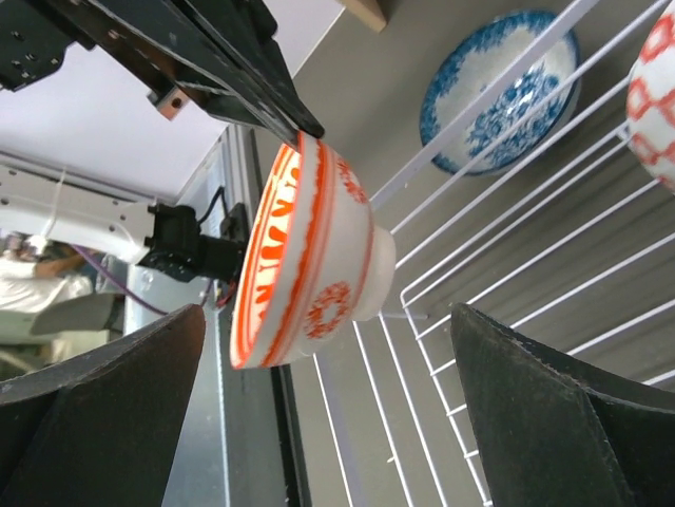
How far to the left or right of where the gripper is pointing is the blue-and-white bowl at 496,44? Measure in millimeters. No need to be exact. Number only. Use signs: + is left.
-125
How far are the pincers' tips from the red-and-white bowl at 320,261? Measure in millimeters. No need to be exact. Number only.
19
How far forward of the tool tip is the blue-and-white bowl at 496,44, along the tool axis? Measure in millimeters. No need to be exact. Number only.
242
